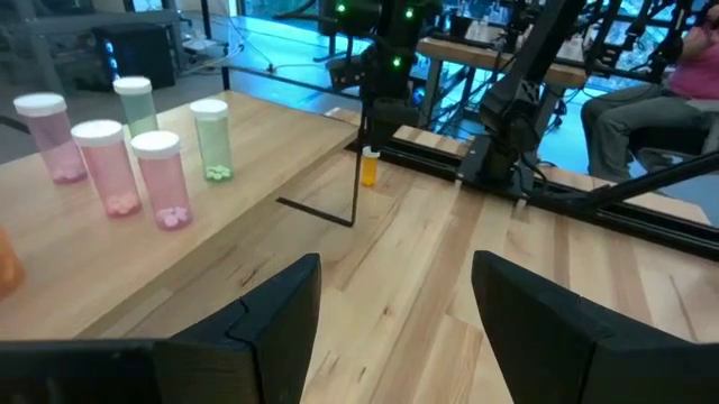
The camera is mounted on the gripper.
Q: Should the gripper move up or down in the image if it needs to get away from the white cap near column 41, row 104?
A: Down.
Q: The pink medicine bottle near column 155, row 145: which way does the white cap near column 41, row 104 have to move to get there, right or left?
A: Right.
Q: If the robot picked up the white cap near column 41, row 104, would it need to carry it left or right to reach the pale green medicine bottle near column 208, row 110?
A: Right.
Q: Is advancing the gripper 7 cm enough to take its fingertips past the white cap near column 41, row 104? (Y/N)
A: N.
